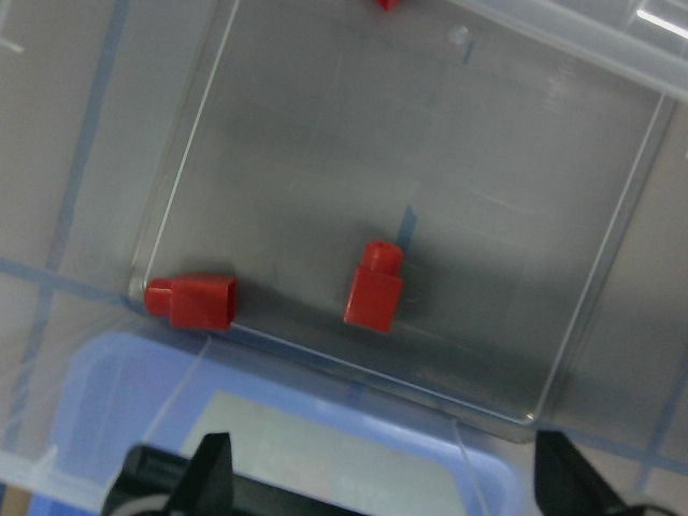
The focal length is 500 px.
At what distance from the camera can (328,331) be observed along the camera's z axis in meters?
0.37

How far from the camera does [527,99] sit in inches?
13.91

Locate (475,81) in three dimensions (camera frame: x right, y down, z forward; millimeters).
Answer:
(90, -125, 351)

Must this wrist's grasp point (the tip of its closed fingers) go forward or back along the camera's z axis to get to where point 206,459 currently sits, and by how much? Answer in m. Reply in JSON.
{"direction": "back", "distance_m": 0.033}

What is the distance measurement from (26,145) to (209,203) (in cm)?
13.3

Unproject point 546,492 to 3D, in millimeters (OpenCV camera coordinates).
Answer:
(55, 65, 137)

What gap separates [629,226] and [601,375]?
11.4 centimetres

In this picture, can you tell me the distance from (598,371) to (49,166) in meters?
0.43

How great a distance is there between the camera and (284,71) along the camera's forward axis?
1.140 feet

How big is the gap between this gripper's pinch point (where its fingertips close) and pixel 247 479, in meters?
0.08

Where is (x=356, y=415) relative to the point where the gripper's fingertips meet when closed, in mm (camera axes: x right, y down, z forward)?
(-6, 55, 196)

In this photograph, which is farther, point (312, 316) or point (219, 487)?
point (312, 316)

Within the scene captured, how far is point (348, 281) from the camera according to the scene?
363mm

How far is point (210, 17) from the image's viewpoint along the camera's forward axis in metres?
0.34

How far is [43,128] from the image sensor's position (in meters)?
0.35

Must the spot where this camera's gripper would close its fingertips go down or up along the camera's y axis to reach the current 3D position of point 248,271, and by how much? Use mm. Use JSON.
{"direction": "up", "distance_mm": 49}

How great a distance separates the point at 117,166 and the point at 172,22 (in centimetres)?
10.7

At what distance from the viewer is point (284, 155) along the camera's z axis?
353mm

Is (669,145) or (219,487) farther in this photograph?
(669,145)

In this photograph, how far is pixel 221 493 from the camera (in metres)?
0.13

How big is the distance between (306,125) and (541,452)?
27.1 cm

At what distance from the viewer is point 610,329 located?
0.37 metres

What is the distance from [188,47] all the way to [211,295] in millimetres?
172

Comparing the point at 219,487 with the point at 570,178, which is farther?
the point at 570,178

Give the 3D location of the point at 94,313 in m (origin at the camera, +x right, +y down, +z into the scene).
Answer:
(-0.184, 0.040, 0.360)
